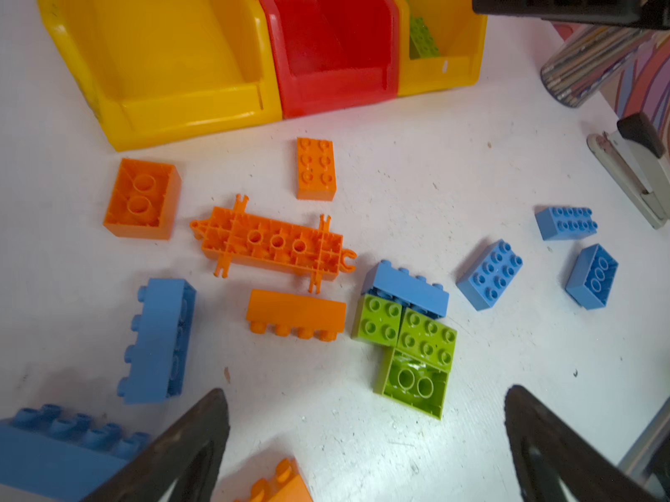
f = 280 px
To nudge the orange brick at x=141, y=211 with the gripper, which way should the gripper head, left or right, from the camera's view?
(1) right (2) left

2

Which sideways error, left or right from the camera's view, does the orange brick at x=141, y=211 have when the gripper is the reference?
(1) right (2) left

2

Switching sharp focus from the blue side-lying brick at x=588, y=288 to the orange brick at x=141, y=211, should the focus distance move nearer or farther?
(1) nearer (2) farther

1

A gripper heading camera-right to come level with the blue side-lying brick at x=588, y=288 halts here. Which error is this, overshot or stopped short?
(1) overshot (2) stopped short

2

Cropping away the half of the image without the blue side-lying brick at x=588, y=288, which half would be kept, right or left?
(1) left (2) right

2

